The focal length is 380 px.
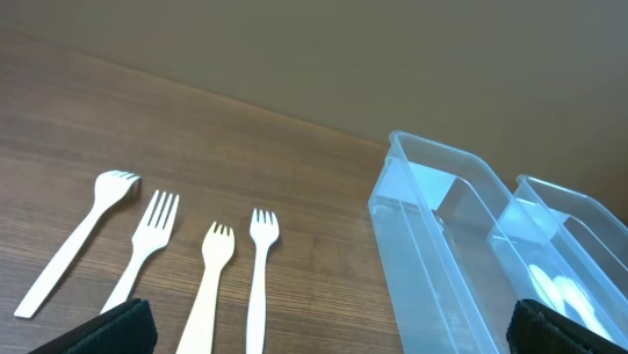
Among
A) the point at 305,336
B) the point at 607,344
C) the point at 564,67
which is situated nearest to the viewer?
the point at 607,344

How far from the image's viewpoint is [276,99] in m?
0.610

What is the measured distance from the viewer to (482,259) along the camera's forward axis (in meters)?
0.451

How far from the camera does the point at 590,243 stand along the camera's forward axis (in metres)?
0.469

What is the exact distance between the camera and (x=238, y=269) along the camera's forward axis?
319 millimetres

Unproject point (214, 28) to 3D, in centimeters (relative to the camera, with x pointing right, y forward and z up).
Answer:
(-14.2, 55.1, 21.3)

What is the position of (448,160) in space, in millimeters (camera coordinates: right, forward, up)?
(164, 451, 20)

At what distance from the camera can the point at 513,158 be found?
2.209ft

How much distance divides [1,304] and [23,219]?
0.078 metres

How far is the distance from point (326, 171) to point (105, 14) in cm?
37.9

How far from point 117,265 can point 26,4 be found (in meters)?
0.459

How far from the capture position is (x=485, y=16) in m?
0.540

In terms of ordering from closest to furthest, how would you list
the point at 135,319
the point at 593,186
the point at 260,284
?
the point at 135,319
the point at 260,284
the point at 593,186

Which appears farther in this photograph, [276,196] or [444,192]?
[444,192]

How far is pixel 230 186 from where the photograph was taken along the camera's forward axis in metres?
0.412

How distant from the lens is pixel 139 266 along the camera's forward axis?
28.9cm

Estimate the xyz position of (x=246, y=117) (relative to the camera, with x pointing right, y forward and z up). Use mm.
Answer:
(-98, 563, 87)

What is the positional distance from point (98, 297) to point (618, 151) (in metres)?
0.830

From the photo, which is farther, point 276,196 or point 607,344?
point 276,196

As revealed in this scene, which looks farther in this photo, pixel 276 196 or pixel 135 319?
pixel 276 196

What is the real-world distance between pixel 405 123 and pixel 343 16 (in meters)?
0.202

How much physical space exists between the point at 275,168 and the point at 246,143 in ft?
0.198

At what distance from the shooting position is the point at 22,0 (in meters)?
0.531
